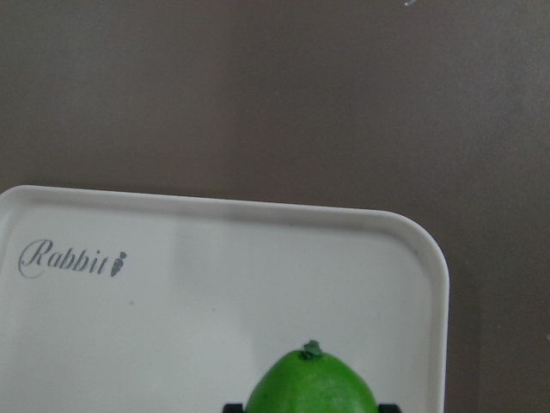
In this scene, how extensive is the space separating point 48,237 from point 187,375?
139 mm

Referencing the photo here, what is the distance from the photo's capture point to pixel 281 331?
21.8 cm

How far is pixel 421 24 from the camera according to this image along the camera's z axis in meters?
0.233

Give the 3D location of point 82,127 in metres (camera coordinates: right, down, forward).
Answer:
(-0.140, -0.056, 0.287)

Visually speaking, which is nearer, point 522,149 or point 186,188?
point 522,149

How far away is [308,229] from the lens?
0.225m

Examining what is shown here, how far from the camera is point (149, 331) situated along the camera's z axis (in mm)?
239

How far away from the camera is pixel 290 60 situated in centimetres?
25.1

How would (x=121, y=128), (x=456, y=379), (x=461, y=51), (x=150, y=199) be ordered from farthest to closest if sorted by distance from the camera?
(x=121, y=128) > (x=150, y=199) > (x=461, y=51) > (x=456, y=379)

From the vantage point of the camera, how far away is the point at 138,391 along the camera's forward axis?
23.3 cm

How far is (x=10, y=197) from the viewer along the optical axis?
0.923 ft

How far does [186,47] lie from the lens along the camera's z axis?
0.276m

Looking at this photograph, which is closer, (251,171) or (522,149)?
(522,149)

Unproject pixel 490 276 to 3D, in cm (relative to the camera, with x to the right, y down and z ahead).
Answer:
(10.6, 3.5, 19.7)

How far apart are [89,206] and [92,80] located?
3.81 inches

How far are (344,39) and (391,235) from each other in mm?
124

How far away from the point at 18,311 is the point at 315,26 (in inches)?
10.75

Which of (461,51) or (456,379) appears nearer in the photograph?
(456,379)

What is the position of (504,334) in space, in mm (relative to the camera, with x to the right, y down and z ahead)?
(109, 62, 190)

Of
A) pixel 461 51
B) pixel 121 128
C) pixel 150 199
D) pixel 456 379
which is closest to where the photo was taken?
pixel 456 379

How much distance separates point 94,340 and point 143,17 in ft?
0.745

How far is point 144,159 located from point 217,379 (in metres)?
0.146

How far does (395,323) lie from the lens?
202 mm
